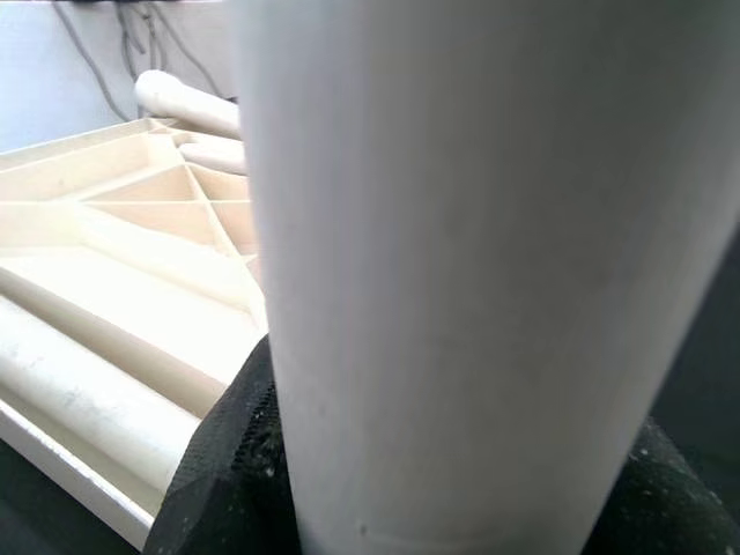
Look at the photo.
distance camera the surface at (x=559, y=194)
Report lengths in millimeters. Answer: approx. 41 millimeters
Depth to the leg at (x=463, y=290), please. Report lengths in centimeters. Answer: approx. 4.6 centimeters
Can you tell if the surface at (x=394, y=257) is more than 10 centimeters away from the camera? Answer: no
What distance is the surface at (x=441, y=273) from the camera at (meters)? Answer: approx. 0.046 meters
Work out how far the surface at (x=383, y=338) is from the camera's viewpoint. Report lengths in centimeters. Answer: approx. 5.0 centimeters
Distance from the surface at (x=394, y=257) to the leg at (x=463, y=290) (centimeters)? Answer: approx. 0.7 centimeters
